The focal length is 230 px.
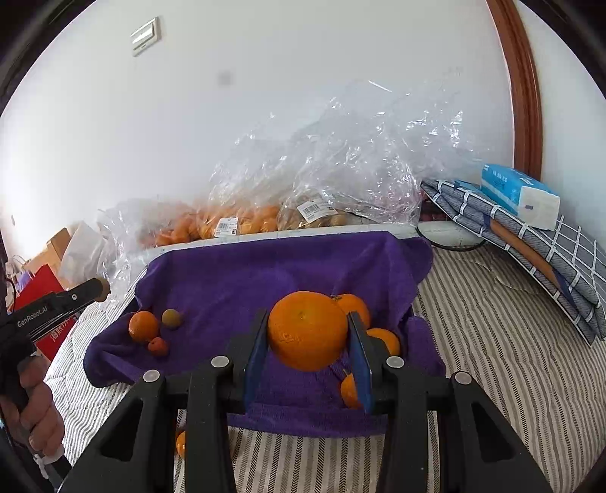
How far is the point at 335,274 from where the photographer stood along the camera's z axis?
25.4cm

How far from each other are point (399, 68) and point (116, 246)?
2.040 feet

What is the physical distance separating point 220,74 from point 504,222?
512 mm

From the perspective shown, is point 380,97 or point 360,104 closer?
point 380,97

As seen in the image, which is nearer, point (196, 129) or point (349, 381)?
point (349, 381)

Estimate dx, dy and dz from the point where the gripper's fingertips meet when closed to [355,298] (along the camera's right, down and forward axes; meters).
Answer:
(0.037, -0.004, 0.055)

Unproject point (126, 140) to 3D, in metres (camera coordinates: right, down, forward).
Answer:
(-0.448, -0.292, 0.392)

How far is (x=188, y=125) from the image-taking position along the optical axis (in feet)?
1.25

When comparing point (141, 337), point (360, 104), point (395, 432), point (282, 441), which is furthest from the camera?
point (360, 104)

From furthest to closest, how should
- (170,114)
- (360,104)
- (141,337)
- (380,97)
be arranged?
(170,114) → (360,104) → (380,97) → (141,337)

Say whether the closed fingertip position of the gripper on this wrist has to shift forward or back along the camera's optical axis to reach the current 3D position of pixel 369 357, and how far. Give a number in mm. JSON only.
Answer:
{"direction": "back", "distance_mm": 49}

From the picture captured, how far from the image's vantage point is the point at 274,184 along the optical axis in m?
0.39

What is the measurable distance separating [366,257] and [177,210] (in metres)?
0.40

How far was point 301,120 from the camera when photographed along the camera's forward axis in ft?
1.19

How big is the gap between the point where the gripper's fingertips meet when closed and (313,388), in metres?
0.07

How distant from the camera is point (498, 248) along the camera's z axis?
248 mm

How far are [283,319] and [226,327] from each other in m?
0.15

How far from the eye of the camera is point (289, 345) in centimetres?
9.7

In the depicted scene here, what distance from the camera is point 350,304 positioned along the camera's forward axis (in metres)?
0.18

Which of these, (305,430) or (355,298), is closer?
(305,430)

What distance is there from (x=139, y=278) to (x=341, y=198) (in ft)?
1.16

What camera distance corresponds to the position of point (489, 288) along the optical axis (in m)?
0.20

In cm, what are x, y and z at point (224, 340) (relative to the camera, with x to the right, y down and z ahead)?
(-8.3, 8.2, 21.3)

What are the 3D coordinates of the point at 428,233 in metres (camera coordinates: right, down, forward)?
(0.154, -0.031, 0.266)

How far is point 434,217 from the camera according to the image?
29.2cm

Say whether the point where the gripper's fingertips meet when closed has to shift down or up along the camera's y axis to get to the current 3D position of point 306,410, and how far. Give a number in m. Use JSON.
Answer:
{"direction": "down", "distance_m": 0.055}

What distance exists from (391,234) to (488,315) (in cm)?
14.3
